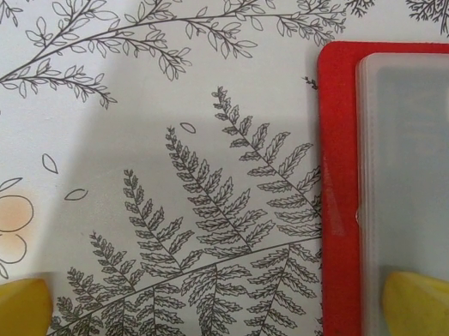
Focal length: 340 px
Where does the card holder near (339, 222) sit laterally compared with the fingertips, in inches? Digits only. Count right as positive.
1.5

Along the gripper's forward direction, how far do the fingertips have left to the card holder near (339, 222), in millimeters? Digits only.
14

